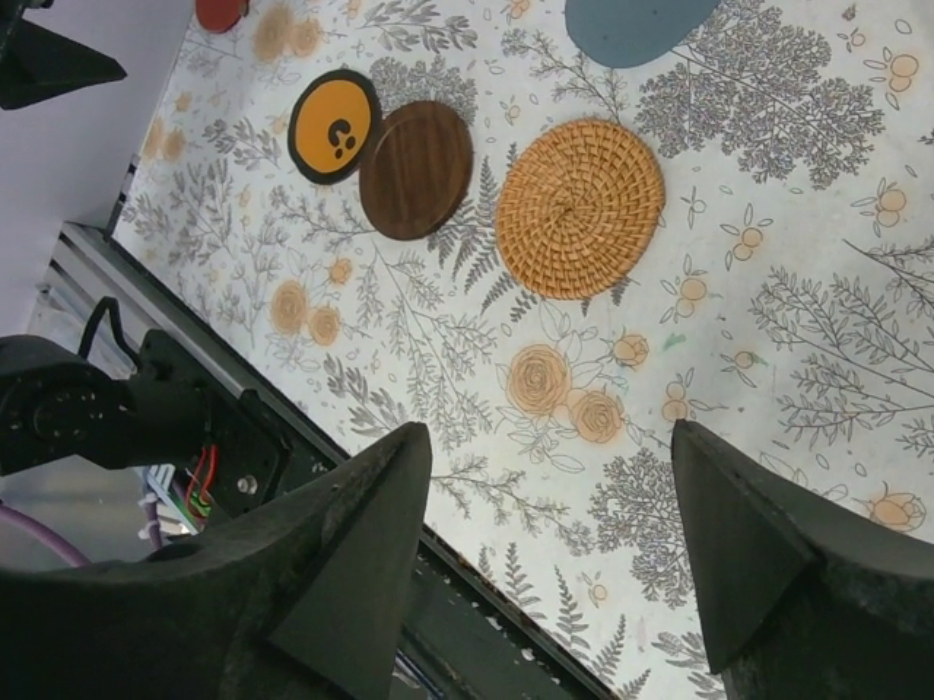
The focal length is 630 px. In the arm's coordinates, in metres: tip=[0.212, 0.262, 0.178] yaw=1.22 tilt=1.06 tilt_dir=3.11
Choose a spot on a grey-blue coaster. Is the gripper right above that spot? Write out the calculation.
Grey-blue coaster: pixel (622, 29)
Spot straight below the gripper: (731, 428)
Offset right in the picture ≈ -0.050 m
Offset up in the picture ≈ 0.215 m
Picture right, in the arm's axes = (cos(yaw), sin(yaw)) = (cos(1.22), sin(1.22)) = (0.344, 0.939)
Picture up, in the arm's axes = (-sin(yaw), cos(yaw)) = (-0.939, 0.344)
Move = offset right * picture right + offset up * picture up = -0.050 * (0.344, 0.939) + 0.215 * (-0.939, 0.344) = (-0.219, 0.027) m
New position = tip + move = (0.212, 0.262) + (-0.219, 0.027) = (-0.007, 0.289) m
Length of the move = sqrt((-0.219)^2 + 0.027^2) = 0.221 m
Lined up (within 0.02 m)? 0.221 >= 0.02, so no
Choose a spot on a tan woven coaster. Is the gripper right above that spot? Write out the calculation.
Tan woven coaster: pixel (580, 207)
Spot straight below the gripper: (731, 428)
Offset right in the picture ≈ -0.074 m
Offset up in the picture ≈ 0.118 m
Picture right, in the arm's axes = (cos(yaw), sin(yaw)) = (cos(1.22), sin(1.22)) = (0.344, 0.939)
Picture up, in the arm's axes = (-sin(yaw), cos(yaw)) = (-0.939, 0.344)
Move = offset right * picture right + offset up * picture up = -0.074 * (0.344, 0.939) + 0.118 * (-0.939, 0.344) = (-0.136, -0.029) m
New position = tip + move = (0.212, 0.262) + (-0.136, -0.029) = (0.076, 0.233) m
Length of the move = sqrt((-0.136)^2 + (-0.029)^2) = 0.139 m
Lined up (within 0.02 m)? 0.139 >= 0.02, so no
